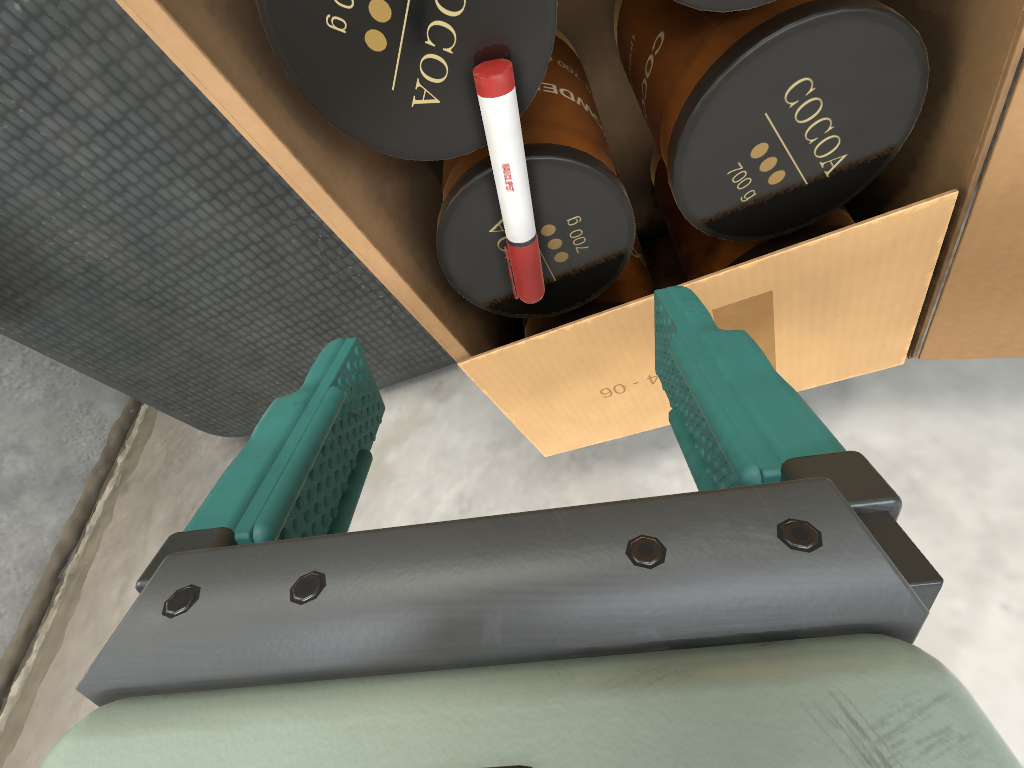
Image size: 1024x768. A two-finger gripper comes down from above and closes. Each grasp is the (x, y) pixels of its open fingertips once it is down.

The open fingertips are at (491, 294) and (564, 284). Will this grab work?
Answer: No

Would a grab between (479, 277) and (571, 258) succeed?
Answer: No

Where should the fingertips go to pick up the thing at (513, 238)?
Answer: [[479, 204], [551, 192]]

